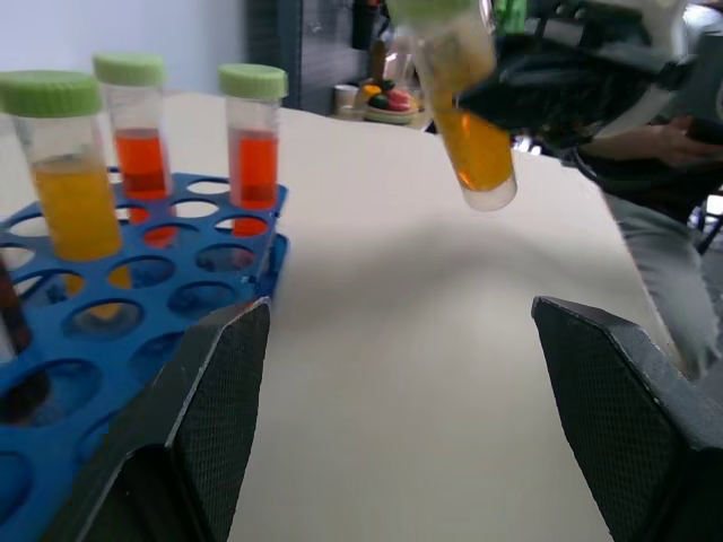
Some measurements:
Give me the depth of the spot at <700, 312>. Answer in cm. 84.7 cm
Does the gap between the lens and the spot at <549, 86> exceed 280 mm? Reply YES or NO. NO
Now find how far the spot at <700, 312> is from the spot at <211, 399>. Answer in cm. 103.3 cm
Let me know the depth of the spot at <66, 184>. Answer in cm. 18.4 cm
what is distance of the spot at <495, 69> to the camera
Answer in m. 0.182 m
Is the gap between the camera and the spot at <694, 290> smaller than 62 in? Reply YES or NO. YES
